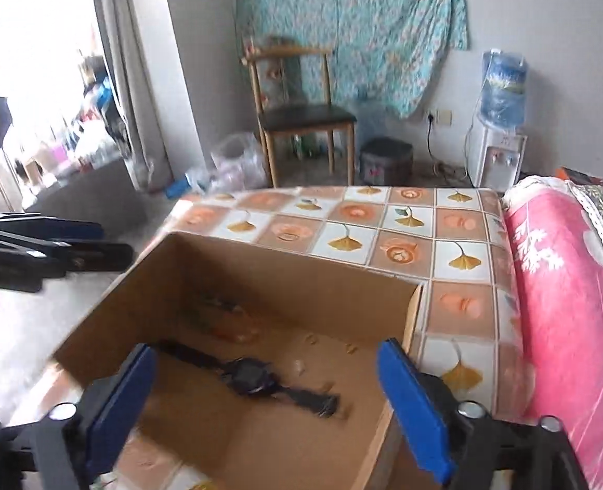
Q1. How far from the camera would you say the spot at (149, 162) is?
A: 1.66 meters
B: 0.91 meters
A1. A

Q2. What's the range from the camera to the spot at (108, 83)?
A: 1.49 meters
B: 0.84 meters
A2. A

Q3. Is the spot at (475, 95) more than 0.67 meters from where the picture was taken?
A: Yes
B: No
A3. A

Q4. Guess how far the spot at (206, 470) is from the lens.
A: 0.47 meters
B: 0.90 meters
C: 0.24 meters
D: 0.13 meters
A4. C

